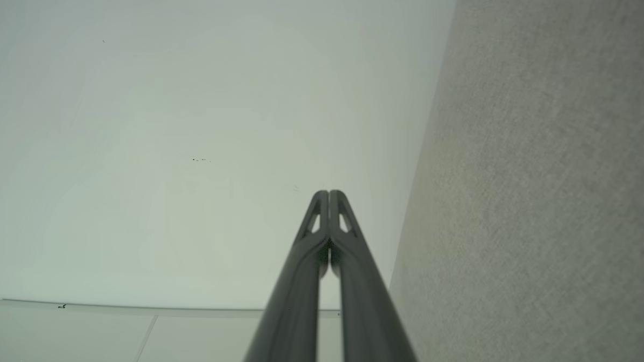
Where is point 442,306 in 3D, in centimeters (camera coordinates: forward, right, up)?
(30.6, 14.3, -14.8)

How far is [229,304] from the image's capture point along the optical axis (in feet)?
3.336

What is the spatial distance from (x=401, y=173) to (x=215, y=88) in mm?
500

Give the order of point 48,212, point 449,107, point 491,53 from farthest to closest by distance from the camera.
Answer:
point 48,212, point 449,107, point 491,53

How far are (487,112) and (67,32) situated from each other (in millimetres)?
783

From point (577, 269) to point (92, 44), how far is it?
0.827 metres

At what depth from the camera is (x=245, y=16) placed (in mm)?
512

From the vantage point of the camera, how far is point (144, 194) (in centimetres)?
76.4

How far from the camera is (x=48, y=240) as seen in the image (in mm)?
847

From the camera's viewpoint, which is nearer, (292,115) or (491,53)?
(491,53)

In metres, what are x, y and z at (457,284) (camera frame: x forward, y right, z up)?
(0.270, 0.142, -0.108)

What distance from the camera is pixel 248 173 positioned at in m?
0.719

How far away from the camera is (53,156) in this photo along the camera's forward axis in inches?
27.54

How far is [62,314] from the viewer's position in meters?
0.914

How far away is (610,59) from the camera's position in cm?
12.2

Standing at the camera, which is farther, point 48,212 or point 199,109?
point 48,212

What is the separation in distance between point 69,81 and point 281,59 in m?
0.497

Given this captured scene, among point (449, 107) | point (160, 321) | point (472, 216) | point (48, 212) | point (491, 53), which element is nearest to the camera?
point (491, 53)

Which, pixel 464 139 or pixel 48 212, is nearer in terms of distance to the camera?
pixel 464 139

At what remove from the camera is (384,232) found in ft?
2.702

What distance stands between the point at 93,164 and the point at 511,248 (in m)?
0.937

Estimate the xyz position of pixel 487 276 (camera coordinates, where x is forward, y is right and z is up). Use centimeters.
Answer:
(22.2, 14.3, -8.2)

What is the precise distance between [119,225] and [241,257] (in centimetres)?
40.2
